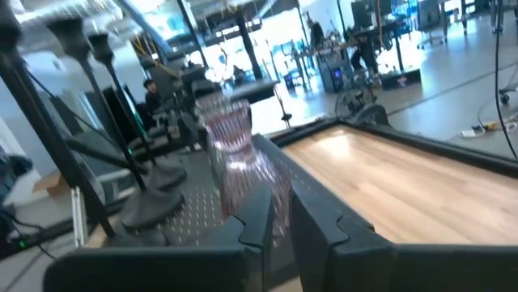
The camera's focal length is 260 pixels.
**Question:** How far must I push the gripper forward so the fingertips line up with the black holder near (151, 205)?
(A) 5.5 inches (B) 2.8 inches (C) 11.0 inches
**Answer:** A

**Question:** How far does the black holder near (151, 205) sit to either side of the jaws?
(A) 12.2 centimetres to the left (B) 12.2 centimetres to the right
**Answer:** A

